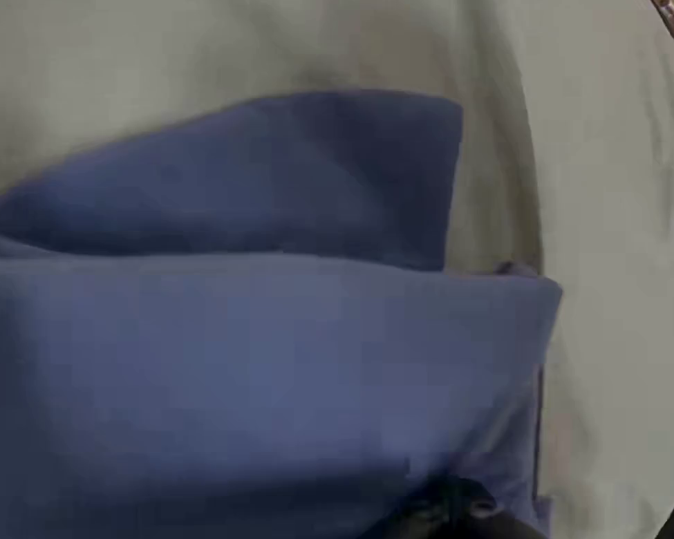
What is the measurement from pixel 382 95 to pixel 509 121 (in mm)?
57

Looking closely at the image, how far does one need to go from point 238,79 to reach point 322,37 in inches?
1.25

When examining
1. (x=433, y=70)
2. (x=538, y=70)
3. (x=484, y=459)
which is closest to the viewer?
(x=484, y=459)

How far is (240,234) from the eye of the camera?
92mm

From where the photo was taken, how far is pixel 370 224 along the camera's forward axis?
106mm

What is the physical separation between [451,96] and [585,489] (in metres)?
0.165

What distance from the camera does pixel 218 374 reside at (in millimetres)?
76

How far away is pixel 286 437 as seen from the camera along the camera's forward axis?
0.079m

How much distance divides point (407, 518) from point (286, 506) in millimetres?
29

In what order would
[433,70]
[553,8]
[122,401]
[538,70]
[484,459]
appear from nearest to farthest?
[122,401] → [484,459] → [433,70] → [538,70] → [553,8]

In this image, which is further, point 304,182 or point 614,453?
point 614,453

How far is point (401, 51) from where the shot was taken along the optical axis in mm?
122

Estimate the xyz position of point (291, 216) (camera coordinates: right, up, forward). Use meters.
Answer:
(-0.011, 0.013, 0.098)

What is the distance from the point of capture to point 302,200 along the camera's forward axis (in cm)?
9.9

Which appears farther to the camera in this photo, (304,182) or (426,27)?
(426,27)

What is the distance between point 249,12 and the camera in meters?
0.104

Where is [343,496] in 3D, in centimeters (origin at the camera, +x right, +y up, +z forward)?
(-0.1, -5.1, 8.1)

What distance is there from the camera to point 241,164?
9.4cm

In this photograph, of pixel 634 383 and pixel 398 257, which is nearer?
pixel 398 257

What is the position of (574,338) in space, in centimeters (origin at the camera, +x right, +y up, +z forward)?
(9.1, -2.6, 13.0)

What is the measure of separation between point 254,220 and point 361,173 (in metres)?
0.033

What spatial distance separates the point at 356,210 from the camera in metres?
0.105

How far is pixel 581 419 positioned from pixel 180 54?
18.4 centimetres
